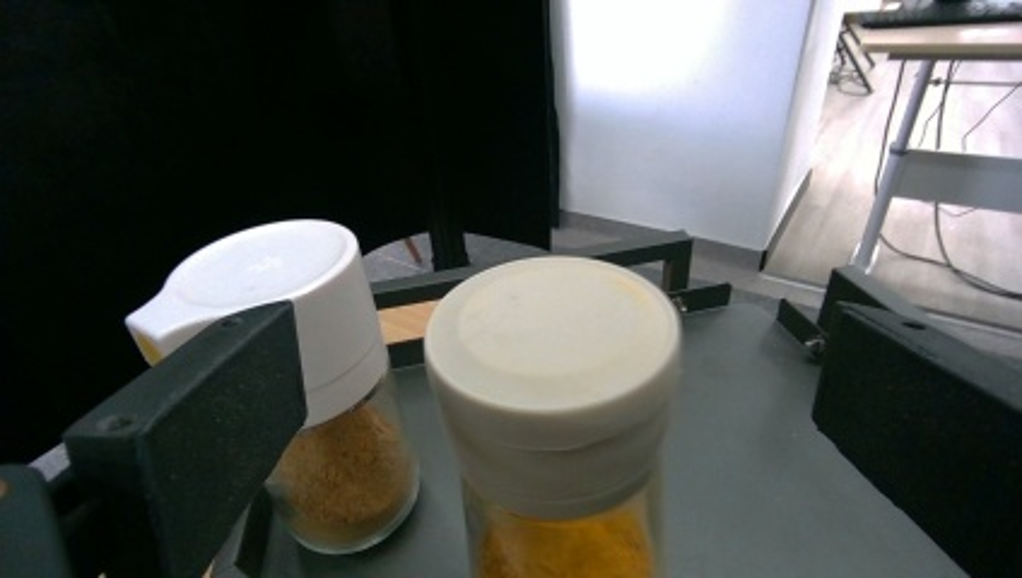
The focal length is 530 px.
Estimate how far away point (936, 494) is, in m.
0.07
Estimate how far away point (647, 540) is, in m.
0.13
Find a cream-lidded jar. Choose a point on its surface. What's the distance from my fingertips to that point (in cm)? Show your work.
Where the fingertips would meet: at (551, 329), depth ≈ 11.2 cm
Cream-lidded jar: at (553, 362), depth ≈ 9.9 cm
Forward = object depth - fingertip depth = 9.9 - 11.2 = -1.3 cm
Right of the fingertips ≈ -0.1 cm
Down from the fingertips ≈ 0.5 cm
Distance = sqrt(forward^2 + right^2 + down^2) = sqrt((-1.3)^2 + (-0.1)^2 + 0.5^2) = 1.4 cm
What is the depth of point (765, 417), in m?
0.24
